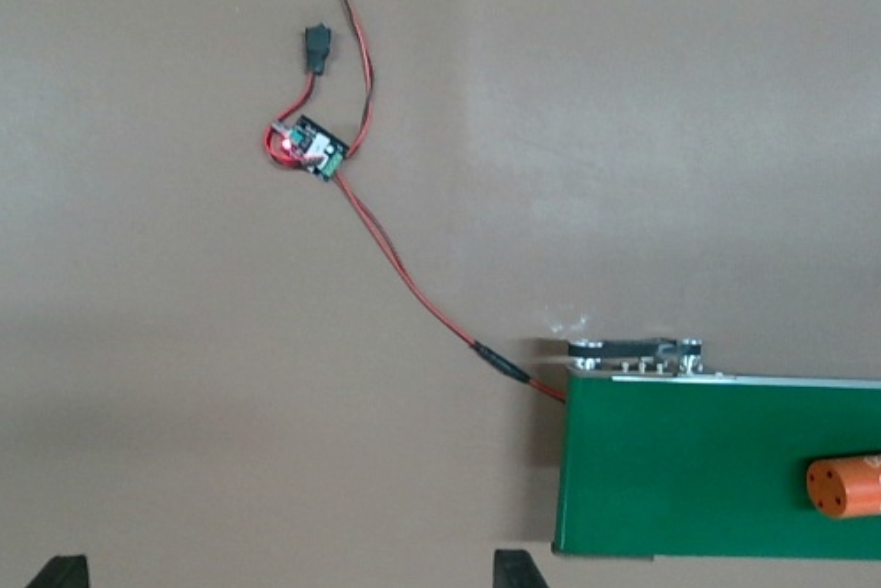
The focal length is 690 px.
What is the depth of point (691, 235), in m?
0.597
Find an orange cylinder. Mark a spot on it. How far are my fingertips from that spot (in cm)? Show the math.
Where the fingertips would meet: at (296, 568), depth ~ 16.4 cm
Orange cylinder: at (857, 486), depth ~ 52.0 cm
Forward = object depth - fingertip depth = 52.0 - 16.4 = 35.6 cm
Right of the fingertips ~ 40.8 cm
Down from the fingertips ~ 7.3 cm
Total distance = sqrt(forward**2 + right**2 + down**2) = sqrt(35.6**2 + 40.8**2 + 7.3**2) = 54.6 cm
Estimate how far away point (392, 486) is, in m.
0.621
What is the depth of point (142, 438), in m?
0.610
